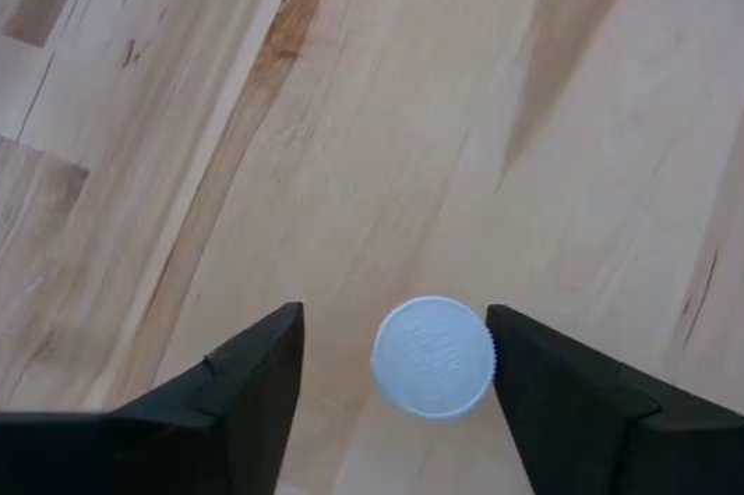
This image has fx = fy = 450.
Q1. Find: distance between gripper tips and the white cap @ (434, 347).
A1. 0.016 m away.

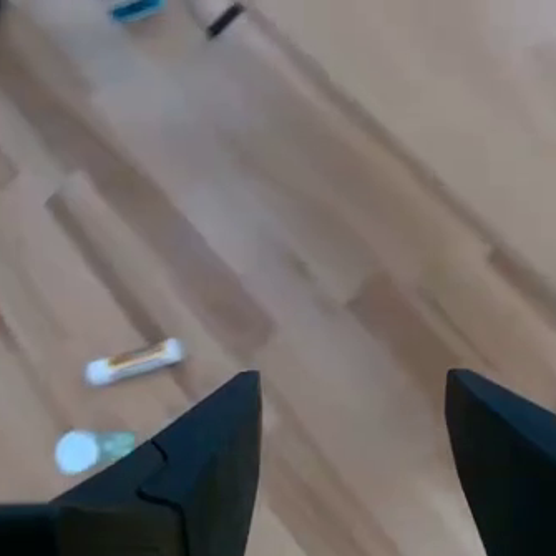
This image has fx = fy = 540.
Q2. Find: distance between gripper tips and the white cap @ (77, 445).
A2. 0.302 m away.

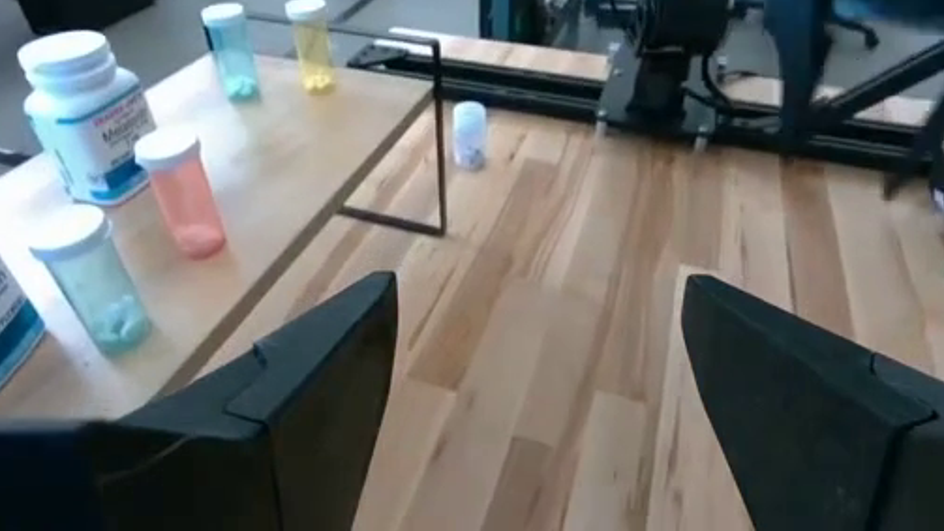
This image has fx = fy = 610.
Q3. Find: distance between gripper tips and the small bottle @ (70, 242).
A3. 0.200 m away.

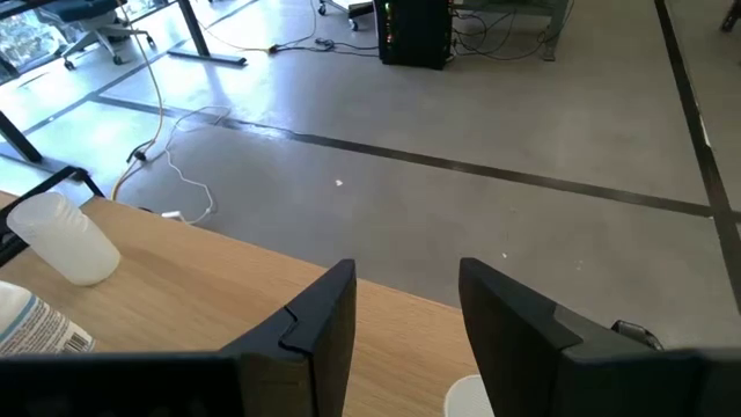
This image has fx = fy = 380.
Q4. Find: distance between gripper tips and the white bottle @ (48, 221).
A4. 0.234 m away.

